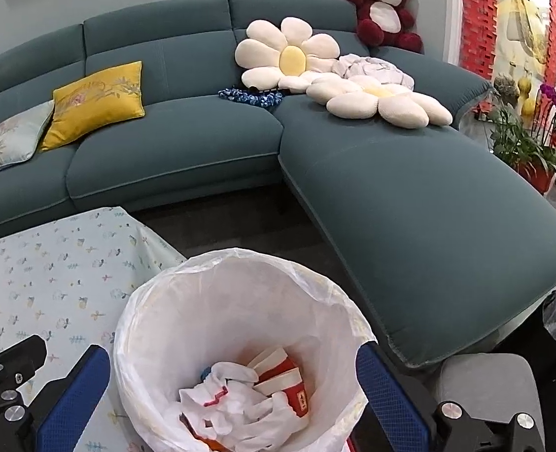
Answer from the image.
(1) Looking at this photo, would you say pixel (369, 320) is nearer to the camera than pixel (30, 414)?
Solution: No.
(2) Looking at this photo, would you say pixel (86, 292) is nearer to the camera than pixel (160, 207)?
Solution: Yes.
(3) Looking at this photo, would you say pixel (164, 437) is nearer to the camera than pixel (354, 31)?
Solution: Yes.
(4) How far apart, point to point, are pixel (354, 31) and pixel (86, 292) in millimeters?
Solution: As the crow flies, pixel (354, 31) to pixel (86, 292) is 1717 millimetres.
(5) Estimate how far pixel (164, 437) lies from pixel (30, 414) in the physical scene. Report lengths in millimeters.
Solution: Measured in 3D, the distance from pixel (30, 414) to pixel (164, 437) is 174 millimetres.
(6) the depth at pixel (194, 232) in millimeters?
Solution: Pixel (194, 232) appears at a camera distance of 1100 millimetres.
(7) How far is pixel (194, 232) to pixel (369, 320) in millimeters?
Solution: The Euclidean distance from pixel (194, 232) to pixel (369, 320) measures 772 millimetres.
